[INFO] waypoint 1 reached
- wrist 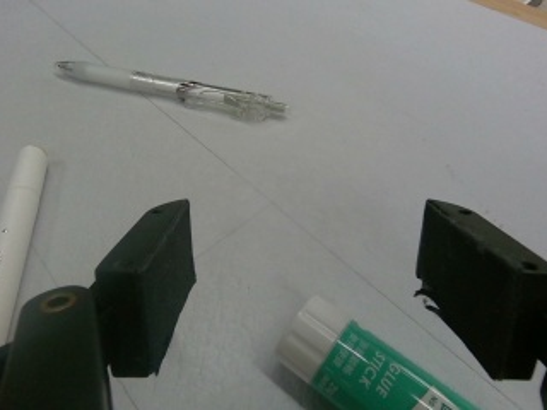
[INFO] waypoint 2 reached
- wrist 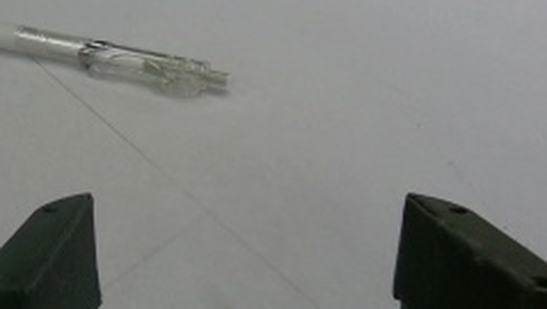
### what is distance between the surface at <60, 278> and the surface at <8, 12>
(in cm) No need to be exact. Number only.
21

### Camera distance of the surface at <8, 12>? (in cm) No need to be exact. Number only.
23

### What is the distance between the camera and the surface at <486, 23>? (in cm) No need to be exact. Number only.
28

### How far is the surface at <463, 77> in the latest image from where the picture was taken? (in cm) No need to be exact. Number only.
25

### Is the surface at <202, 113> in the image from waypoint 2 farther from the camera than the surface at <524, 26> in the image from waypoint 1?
no

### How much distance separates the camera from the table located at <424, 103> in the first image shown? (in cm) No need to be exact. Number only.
23

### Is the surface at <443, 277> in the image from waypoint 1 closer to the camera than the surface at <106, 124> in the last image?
yes

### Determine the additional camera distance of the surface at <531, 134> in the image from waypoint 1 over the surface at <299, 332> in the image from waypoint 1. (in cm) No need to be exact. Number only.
11

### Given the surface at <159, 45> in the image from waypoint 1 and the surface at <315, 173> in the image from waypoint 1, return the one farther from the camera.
surface at <159, 45> in the image from waypoint 1

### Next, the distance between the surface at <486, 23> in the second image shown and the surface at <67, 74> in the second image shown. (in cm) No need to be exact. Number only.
21

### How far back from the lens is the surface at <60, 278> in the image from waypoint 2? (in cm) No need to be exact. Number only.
7

